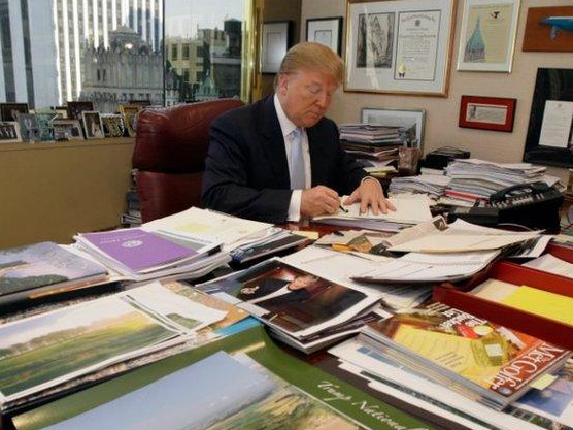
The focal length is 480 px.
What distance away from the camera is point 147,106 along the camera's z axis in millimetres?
2976

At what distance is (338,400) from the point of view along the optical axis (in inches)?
21.7

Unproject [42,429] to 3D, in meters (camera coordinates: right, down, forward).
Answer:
(-0.24, 0.21, 0.50)

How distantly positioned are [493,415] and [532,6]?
6.42ft

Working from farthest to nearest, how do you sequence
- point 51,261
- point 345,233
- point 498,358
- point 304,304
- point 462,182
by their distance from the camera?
point 462,182 > point 345,233 > point 51,261 > point 304,304 > point 498,358

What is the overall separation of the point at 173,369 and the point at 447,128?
201cm

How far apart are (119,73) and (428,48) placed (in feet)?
5.99

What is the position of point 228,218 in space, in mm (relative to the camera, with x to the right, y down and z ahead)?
(-142, 7, 1226)

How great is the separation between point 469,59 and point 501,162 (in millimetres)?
505

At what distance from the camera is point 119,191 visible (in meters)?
2.77

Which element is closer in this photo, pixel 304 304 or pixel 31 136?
pixel 304 304

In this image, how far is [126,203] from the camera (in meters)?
2.80

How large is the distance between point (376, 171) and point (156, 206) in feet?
3.14

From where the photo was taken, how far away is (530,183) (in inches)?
58.9

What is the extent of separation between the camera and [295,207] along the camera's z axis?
140cm

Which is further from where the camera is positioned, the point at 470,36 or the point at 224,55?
the point at 224,55

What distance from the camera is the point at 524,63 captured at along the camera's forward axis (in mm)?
1968

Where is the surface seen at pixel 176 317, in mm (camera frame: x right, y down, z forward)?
(-156, 148, 720)

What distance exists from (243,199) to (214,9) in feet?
6.80

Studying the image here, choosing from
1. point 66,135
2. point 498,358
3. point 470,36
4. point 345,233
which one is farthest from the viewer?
point 66,135

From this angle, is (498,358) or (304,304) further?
(304,304)

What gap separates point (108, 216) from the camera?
9.03 ft

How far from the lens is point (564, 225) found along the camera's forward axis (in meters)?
1.33
